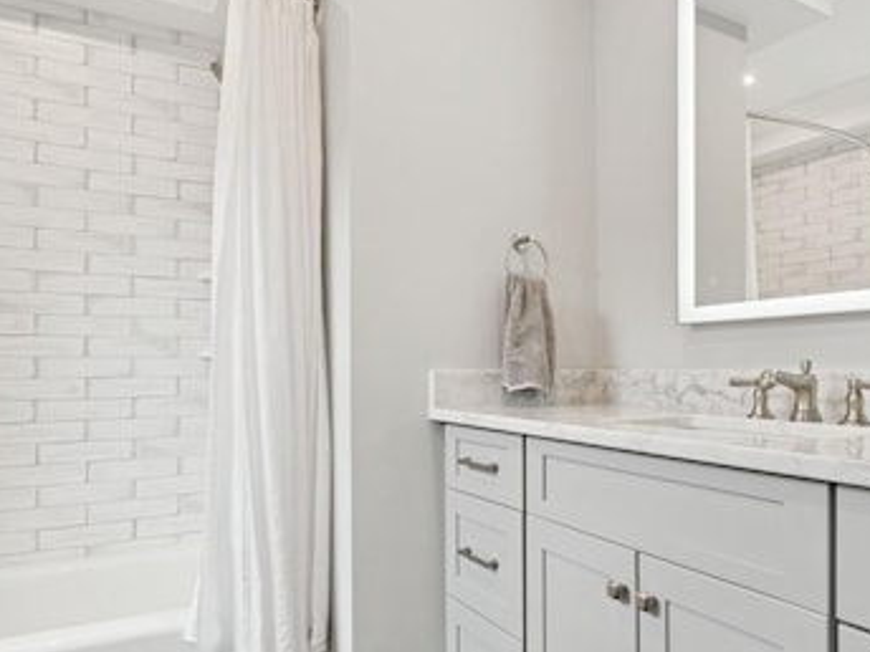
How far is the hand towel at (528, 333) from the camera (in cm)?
182.2
